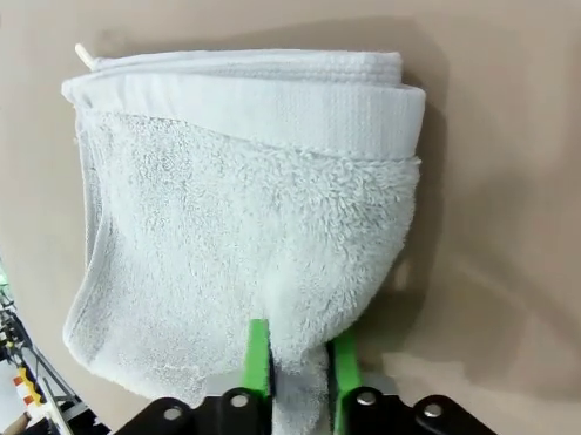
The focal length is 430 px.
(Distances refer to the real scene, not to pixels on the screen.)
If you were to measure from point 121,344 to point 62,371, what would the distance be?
43.7 cm

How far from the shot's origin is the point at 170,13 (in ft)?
0.542

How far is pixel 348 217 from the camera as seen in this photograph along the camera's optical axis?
0.370 ft

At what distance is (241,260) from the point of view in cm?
15.0

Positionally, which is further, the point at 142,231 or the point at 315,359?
the point at 142,231

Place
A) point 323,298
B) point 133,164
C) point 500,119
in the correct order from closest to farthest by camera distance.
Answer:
point 500,119
point 323,298
point 133,164

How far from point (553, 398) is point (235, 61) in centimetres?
14.8

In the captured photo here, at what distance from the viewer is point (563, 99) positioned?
0.086 metres

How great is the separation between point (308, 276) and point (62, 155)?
246 millimetres

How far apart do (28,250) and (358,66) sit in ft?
1.571

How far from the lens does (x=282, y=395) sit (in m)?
0.132

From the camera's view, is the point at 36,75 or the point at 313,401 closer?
the point at 313,401

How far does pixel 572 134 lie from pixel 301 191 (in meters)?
0.075

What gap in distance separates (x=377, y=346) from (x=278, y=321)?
40 millimetres

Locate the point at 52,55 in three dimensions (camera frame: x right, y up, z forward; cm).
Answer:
(-17.3, 11.7, 25.8)

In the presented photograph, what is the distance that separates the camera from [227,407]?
9.3cm

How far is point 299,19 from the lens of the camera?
0.127 m

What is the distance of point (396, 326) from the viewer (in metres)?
0.139

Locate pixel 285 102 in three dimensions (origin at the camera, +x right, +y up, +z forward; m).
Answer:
(-0.001, 0.032, 0.116)

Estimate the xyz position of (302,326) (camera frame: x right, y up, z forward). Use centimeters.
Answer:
(0.3, -3.3, 12.5)

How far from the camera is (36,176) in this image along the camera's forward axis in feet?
1.125

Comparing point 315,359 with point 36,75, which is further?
point 36,75

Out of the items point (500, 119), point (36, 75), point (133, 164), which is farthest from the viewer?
point (36, 75)
